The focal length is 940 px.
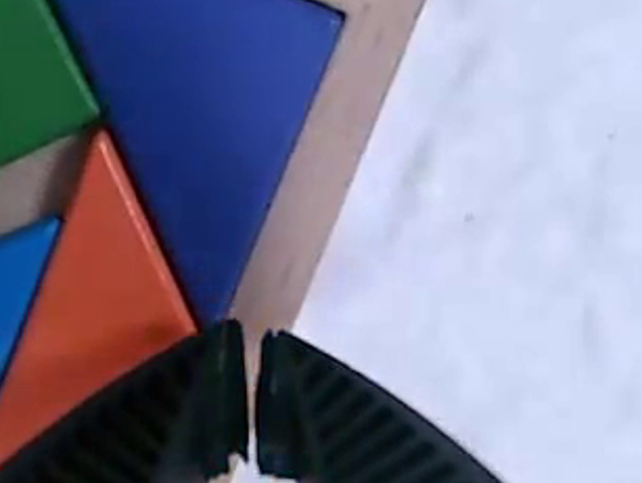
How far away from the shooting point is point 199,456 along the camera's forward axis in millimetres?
115

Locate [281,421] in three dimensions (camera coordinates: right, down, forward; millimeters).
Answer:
(-5, 22, 115)

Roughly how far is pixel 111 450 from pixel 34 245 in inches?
1.39

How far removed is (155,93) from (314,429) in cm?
4.8

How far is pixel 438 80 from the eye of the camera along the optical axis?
13.6 cm

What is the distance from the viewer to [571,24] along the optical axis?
0.447ft

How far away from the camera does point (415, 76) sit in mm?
135

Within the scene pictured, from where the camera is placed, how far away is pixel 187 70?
0.403 ft

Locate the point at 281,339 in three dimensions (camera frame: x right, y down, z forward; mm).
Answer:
(-5, 13, 124)

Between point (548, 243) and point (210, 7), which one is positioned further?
point (548, 243)

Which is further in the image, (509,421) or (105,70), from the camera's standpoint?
(509,421)

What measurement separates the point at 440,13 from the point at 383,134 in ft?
0.062

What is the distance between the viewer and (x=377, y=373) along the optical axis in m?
0.143

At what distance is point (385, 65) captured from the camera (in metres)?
0.126

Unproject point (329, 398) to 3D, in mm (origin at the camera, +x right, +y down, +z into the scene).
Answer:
(1, 19, 112)

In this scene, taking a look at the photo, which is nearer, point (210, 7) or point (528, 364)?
point (210, 7)

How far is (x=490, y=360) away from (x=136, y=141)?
2.47 inches

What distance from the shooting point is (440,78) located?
0.136 m

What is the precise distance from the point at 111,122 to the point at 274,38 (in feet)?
0.079

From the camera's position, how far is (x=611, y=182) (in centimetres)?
14.1

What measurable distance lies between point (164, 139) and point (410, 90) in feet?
0.120
